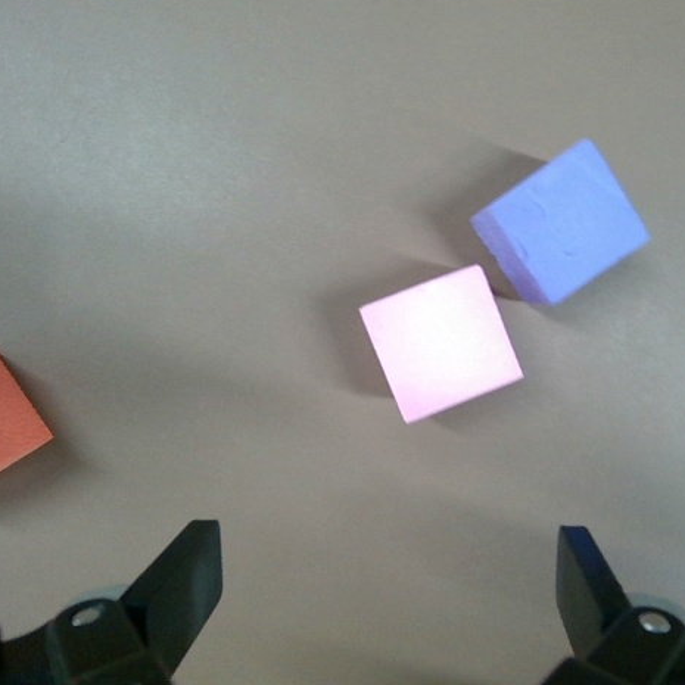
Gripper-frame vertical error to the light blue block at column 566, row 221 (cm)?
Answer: It's 10.8 centimeters up in the gripper's frame.
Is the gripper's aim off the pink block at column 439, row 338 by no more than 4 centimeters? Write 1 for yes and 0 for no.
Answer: 0
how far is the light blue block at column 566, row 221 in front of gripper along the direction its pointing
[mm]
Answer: Roughly 120 millimeters ahead of the tips.
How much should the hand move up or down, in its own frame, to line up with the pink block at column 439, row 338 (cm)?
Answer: The gripper should go 5.3 centimeters up.
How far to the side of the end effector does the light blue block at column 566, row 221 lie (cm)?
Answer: It's 7.8 centimeters right.
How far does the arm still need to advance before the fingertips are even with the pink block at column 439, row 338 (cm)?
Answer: Roughly 11.1 centimeters.
